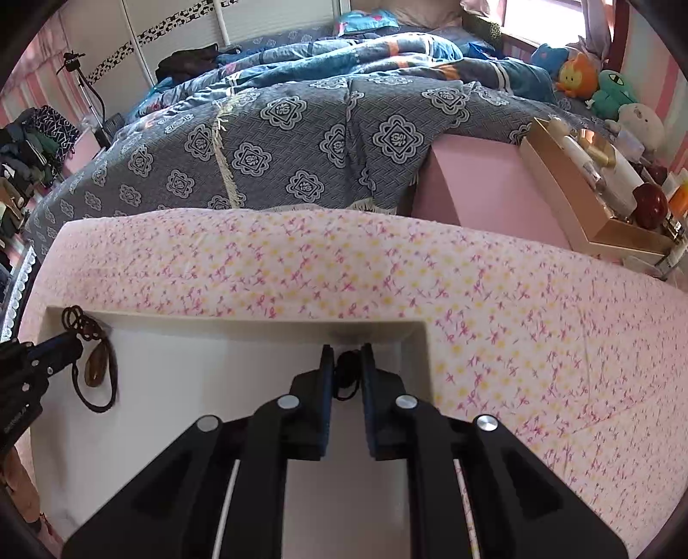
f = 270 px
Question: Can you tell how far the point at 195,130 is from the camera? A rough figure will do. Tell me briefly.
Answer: The point at 195,130 sits about 0.38 meters away.

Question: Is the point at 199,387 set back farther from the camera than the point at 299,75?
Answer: no

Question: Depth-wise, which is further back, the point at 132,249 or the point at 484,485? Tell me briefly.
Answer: My answer is the point at 132,249.

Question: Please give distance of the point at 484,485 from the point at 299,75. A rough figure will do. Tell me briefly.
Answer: About 1.10 meters, straight-line.

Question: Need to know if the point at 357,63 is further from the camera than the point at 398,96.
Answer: yes

